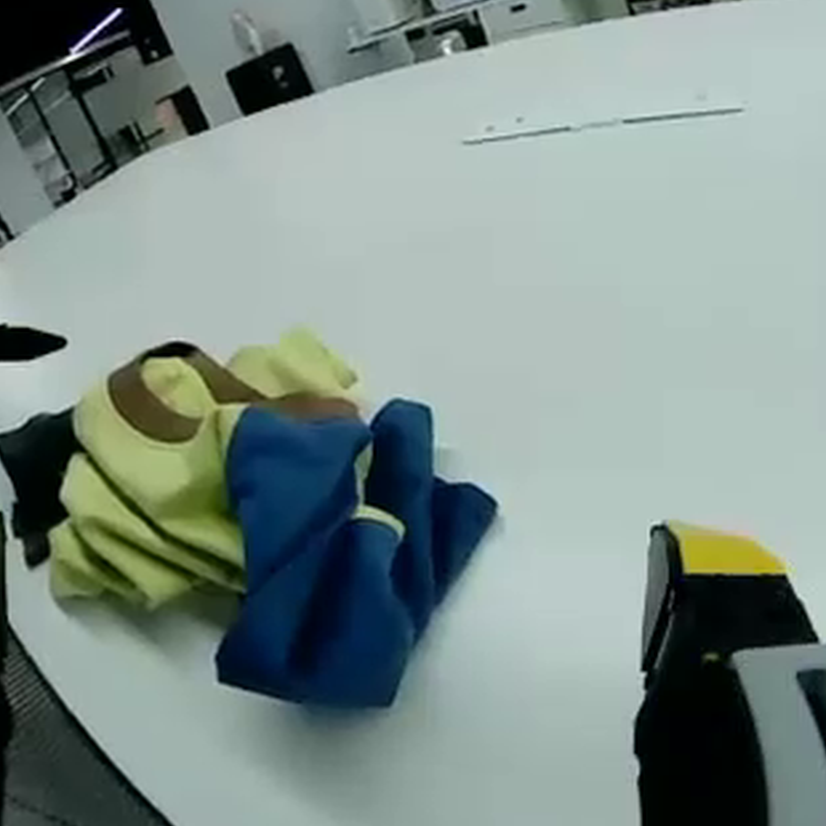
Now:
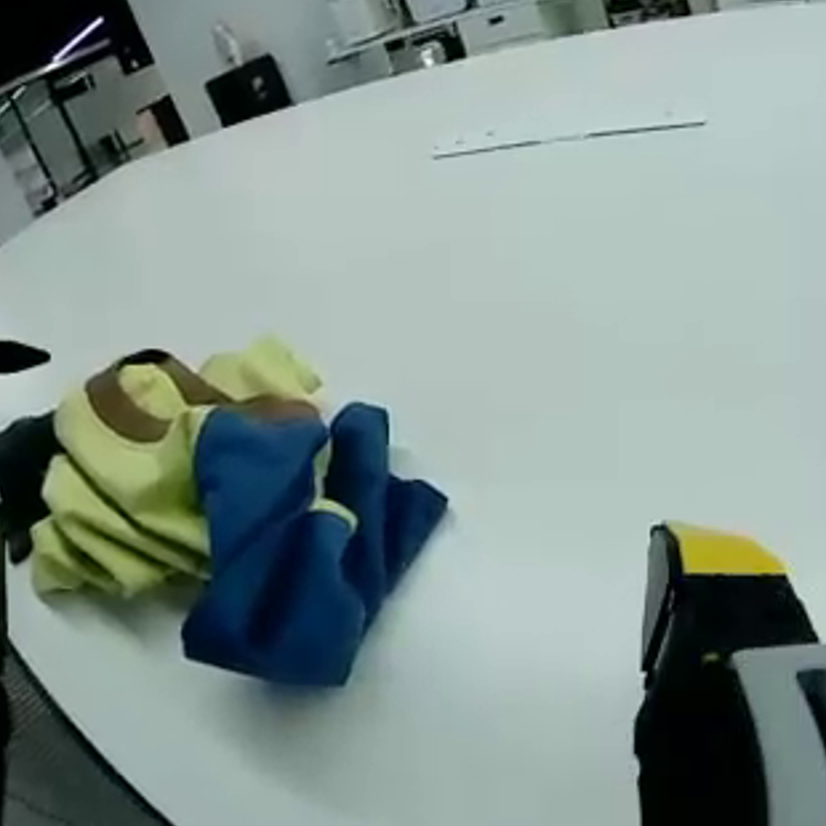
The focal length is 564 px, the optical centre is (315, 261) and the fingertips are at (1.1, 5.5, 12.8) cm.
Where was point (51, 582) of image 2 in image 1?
[69, 588]
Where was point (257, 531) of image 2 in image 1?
[300, 542]
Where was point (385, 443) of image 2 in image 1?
[428, 443]
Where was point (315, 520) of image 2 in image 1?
[360, 530]
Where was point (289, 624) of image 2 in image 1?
[334, 644]
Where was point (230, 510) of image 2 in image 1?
[267, 517]
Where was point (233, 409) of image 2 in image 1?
[266, 406]
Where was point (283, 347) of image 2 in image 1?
[317, 340]
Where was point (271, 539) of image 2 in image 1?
[316, 551]
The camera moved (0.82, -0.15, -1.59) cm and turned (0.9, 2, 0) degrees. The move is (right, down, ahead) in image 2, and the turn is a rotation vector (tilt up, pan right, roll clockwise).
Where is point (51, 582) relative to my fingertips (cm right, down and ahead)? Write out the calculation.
In image 1: (69, 588)
Lens distortion: too large to triangulate
Estimated depth ~ 22.3 cm
Right of the camera ~ -13.0 cm
Down from the camera ~ 15.8 cm
From the fingertips = (right, down, depth) - fingertips = (-13.0, 15.8, 22.3) - (1.1, 5.5, 12.8) = (-14.1, 10.3, 9.5) cm
Between the fingers? no
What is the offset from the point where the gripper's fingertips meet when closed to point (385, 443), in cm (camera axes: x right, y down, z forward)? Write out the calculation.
In image 1: (428, 443)
Lens distortion: too large to triangulate
Estimated depth ~ 23.3 cm
Right of the camera ~ 3.0 cm
Down from the camera ~ 7.9 cm
From the fingertips = (right, down, depth) - fingertips = (3.0, 7.9, 23.3) - (1.1, 5.5, 12.8) = (1.9, 2.4, 10.5) cm
Between the fingers? no
